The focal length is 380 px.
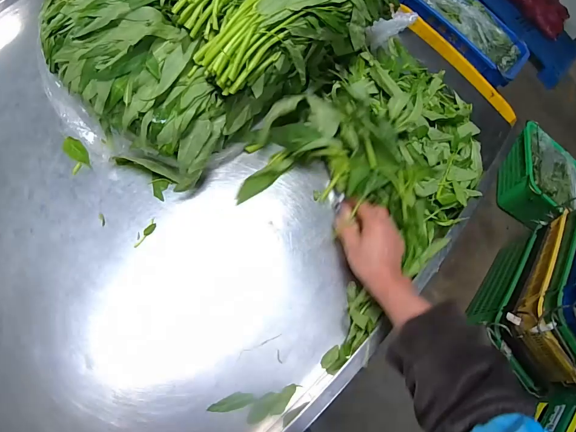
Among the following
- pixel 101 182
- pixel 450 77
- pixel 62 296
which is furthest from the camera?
pixel 450 77

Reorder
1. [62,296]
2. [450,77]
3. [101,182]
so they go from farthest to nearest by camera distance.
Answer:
1. [450,77]
2. [101,182]
3. [62,296]

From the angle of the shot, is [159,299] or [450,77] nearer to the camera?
[159,299]

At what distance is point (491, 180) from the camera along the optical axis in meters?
2.007

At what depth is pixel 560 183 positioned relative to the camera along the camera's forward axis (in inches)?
67.20

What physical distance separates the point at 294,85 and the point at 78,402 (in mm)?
565

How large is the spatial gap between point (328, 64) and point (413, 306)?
0.429 m

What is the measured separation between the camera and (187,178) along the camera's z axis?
485 millimetres

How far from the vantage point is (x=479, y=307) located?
147.2cm

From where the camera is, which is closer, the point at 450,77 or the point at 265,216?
the point at 265,216

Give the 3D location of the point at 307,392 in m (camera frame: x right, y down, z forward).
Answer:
(0.030, 0.246, 0.481)

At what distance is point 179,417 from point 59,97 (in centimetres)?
51.2

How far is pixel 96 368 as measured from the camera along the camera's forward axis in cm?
41.5

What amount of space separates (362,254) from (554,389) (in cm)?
135.5

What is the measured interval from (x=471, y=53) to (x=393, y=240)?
1.262 meters

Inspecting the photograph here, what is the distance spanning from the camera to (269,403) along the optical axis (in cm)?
45.9

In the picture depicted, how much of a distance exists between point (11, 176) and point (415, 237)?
2.059ft

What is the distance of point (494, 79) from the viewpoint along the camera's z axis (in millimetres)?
1355

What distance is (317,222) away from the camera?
55.5cm

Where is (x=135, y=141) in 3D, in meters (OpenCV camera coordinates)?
(-0.204, -0.106, 0.475)

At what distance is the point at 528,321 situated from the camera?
1.066m

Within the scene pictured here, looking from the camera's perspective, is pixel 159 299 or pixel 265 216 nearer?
pixel 159 299

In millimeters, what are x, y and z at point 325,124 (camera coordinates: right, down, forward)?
(57, -136, 540)
